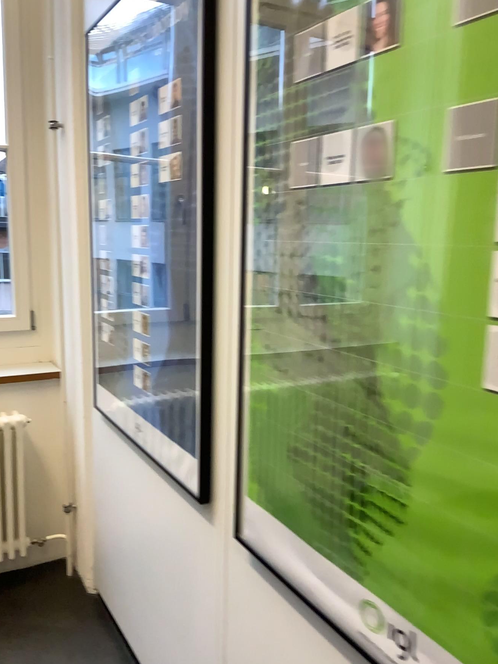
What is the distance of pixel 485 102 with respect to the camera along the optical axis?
69 cm

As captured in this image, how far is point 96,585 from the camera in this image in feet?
8.13

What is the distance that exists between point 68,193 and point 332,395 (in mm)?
1493

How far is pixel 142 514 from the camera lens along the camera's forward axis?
190 centimetres

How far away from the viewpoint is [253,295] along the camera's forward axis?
1143 millimetres

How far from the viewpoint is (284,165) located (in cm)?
105

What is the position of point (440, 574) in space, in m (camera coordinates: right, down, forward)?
(0.25, 0.31, 0.78)

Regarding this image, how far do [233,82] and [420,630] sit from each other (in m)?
1.03

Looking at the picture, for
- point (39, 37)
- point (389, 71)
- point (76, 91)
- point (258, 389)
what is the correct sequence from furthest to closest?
point (39, 37) > point (76, 91) > point (258, 389) > point (389, 71)

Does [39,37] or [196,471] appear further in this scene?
[39,37]

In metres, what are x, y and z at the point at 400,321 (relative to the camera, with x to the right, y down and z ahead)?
(0.21, -0.01, 0.82)

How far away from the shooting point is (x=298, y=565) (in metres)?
1.08

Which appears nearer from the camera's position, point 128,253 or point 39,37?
point 128,253

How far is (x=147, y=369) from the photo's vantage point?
1.68 meters

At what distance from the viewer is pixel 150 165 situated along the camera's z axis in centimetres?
160

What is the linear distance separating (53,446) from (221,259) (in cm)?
170

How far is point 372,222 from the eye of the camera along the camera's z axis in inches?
33.9

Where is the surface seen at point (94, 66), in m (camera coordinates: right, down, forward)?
(-0.49, -0.85, 1.91)

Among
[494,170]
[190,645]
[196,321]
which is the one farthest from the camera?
[190,645]

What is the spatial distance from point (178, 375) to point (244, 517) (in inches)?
15.4

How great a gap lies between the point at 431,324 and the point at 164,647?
148cm

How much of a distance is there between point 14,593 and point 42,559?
217 millimetres
